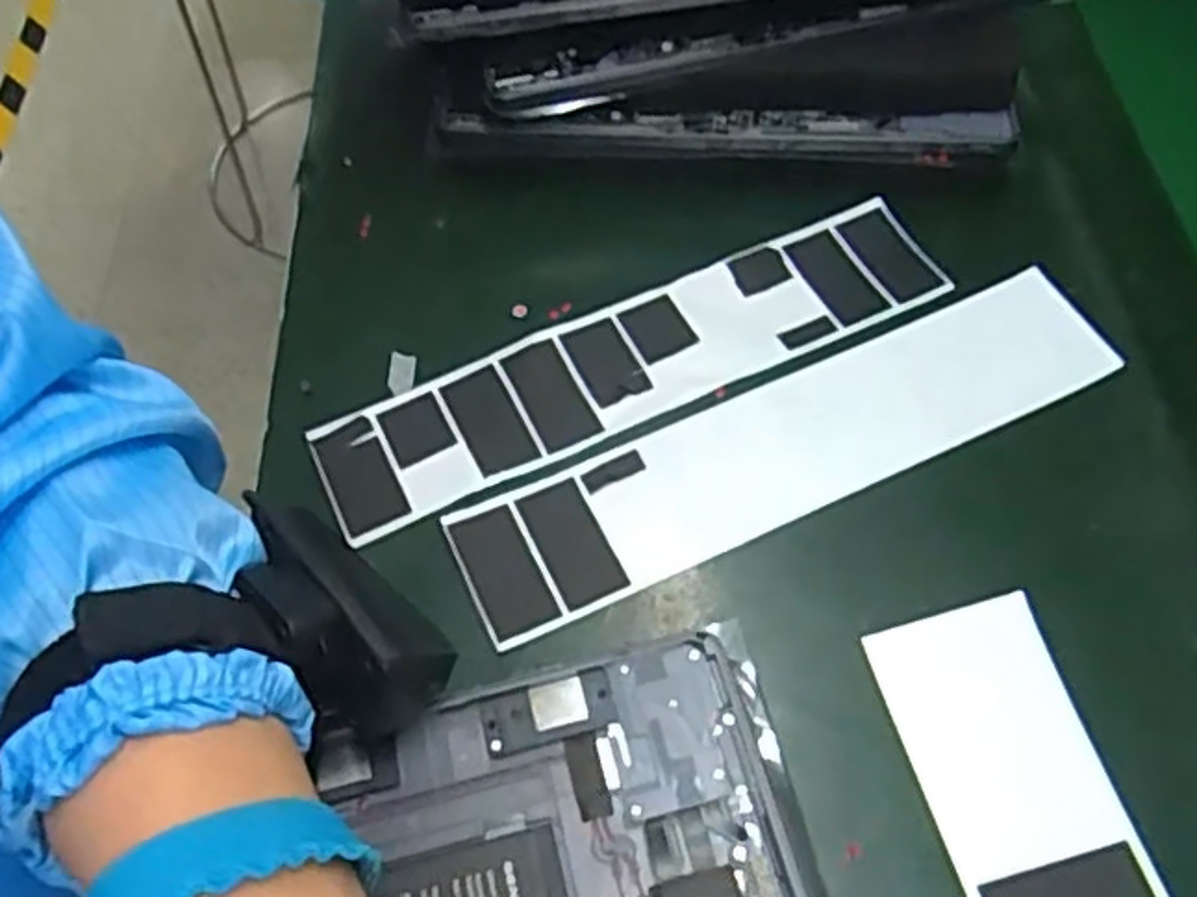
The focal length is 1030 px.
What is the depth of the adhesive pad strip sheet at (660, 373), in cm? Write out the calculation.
Opposite edges: (327, 491), (912, 238)
Real size ≈ 26.3 cm
Apparent size = √((912 − 327)² + (491 − 238)²) = 637 px
Depth = focal length × real size / apparent size = 1030 × 26.3 / 637 = 42.5 cm
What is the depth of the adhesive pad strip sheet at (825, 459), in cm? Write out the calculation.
Opposite edges: (470, 592), (1091, 322)
Real size ≈ 26.5 cm
Apparent size = √((1091 − 470)² + (592 − 322)²) = 677 px
Depth = focal length × real size / apparent size = 1030 × 26.5 / 677 = 40.3 cm
